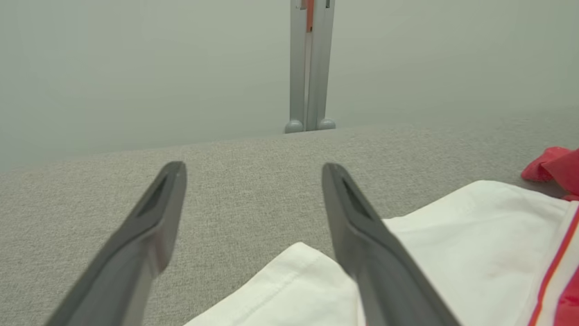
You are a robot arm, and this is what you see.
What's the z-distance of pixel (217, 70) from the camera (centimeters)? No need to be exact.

Roughly 64 centimeters from the viewpoint.

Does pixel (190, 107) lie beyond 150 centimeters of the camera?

no

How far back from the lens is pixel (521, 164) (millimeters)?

Its depth is about 352 millimeters.

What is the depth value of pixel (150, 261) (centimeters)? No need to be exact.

Approximately 7 centimeters.

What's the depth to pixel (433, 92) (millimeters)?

Around 767 millimeters.

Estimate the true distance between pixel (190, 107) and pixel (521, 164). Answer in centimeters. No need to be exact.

approx 54 centimeters

